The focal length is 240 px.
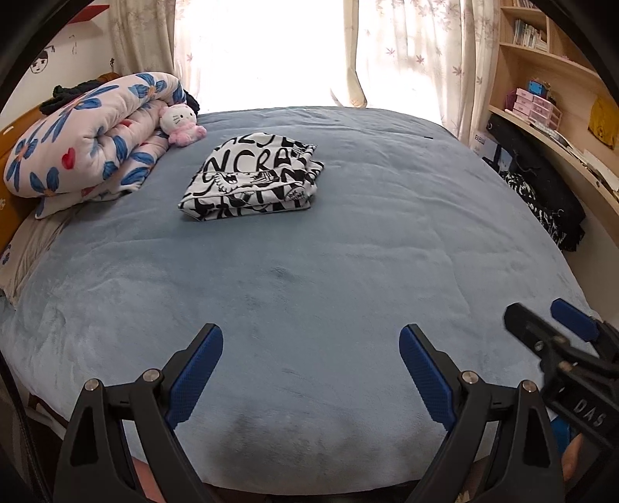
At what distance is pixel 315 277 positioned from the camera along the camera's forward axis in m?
0.353

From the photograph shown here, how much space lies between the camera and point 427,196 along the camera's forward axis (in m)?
0.514

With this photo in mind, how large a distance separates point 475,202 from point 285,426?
0.667 meters

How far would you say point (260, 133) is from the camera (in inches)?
23.26

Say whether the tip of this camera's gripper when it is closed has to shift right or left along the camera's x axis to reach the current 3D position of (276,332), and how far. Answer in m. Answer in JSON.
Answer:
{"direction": "left", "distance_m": 0.041}

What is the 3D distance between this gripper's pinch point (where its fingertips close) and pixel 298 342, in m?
0.169

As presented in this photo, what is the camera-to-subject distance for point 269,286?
34.2 centimetres

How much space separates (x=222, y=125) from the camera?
0.900 metres

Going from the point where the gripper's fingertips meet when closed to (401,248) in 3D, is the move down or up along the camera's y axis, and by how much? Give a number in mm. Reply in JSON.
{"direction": "up", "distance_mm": 57}

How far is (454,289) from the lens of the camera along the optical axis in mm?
331

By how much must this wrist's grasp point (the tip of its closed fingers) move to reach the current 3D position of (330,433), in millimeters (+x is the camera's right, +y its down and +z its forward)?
(24, 153, 79)

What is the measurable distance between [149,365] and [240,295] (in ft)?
0.564

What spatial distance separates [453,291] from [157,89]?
3.479 ft

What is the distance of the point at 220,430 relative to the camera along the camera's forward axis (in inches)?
8.06

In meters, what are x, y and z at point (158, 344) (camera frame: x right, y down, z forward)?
(-0.209, 0.115, 0.269)

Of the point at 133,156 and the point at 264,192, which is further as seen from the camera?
the point at 133,156

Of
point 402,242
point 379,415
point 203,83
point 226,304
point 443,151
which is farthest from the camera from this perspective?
point 203,83

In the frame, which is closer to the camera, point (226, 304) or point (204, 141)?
point (226, 304)

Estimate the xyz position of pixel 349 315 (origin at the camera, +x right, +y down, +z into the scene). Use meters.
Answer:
(0.054, 0.071, 0.310)

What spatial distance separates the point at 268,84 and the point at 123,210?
104.2 cm

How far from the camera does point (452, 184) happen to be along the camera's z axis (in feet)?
1.863

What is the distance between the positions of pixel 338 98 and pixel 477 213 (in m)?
1.069

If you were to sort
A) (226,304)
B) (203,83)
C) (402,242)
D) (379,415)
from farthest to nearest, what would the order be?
(203,83), (402,242), (226,304), (379,415)

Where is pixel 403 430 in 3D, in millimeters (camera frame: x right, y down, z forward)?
(109, 193, 206)

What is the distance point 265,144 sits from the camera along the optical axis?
1.880ft

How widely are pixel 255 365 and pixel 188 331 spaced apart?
0.110m

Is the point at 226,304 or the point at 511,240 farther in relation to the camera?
the point at 511,240
